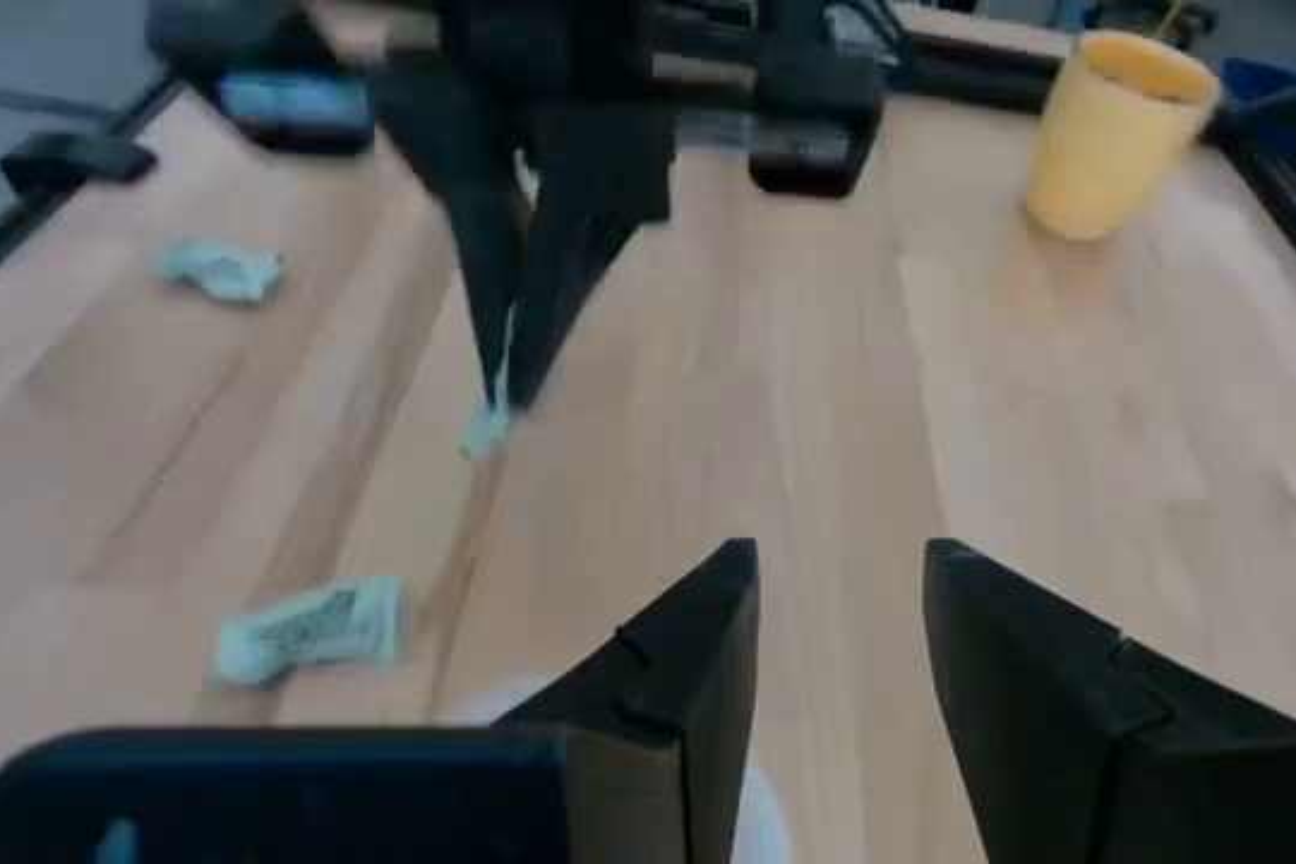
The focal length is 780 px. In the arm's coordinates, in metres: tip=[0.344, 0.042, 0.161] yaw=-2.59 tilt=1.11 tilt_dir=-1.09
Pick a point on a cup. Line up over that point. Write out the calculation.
Cup: at (1134, 97)
Where the gripper would land: below the image
Error right in the image ≈ 0.202 m
Error up in the image ≈ 0.363 m
Image right, in the arm's axes = (cos(yaw), sin(yaw)) = (cos(-2.59), sin(-2.59)) = (-0.852, -0.524)
Image up, in the arm's axes = (-sin(yaw), cos(yaw)) = (0.524, -0.852)
Move = error right × image right + error up × image up = 0.202 × (-0.852, -0.524) + 0.363 × (0.524, -0.852) = (0.018, -0.415) m
Goal = tip + move = (0.344, 0.042) + (0.018, -0.415) = (0.362, -0.373) m
Distance to move = √(0.018² + (-0.415)²) = 0.415 m
Lined up before the move (within 0.02 m)? 0.415 ≥ 0.02, so no
